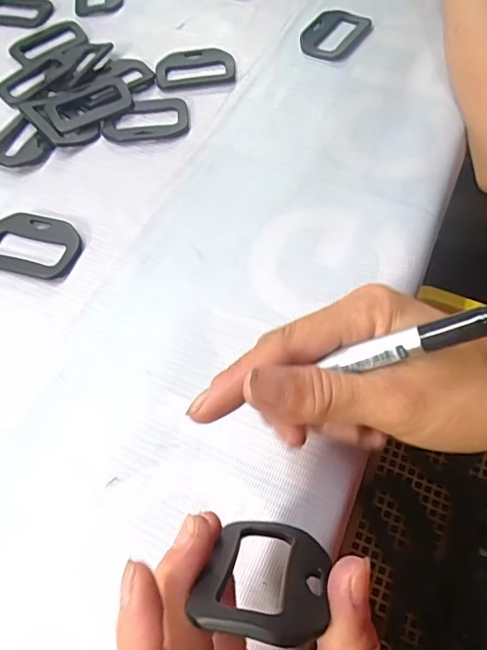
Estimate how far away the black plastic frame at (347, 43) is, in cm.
39.4
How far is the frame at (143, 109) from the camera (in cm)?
35.5
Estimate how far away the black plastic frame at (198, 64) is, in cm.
38.0
